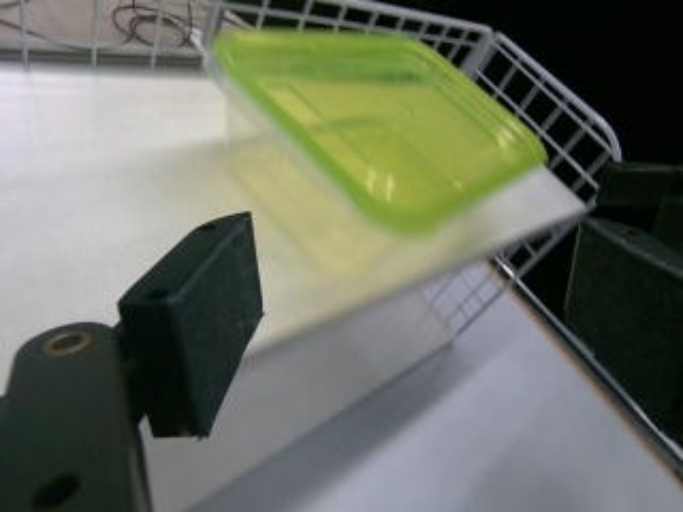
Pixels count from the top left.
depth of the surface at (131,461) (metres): 0.050
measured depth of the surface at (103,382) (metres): 0.062
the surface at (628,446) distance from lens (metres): 0.492
